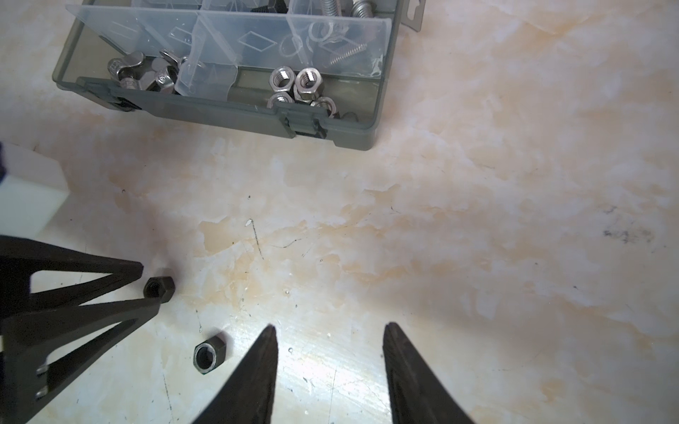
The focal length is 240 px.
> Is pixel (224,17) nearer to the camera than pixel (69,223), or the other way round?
pixel (224,17)
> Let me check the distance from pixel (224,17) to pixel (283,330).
about 9.0 inches
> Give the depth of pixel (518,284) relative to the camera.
about 6.4 inches
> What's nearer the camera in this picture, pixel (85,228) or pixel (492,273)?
pixel (492,273)
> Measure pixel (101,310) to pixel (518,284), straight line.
about 10.7 inches
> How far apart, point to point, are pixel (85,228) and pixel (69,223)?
about 0.9 inches
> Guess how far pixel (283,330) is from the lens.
about 7.3 inches
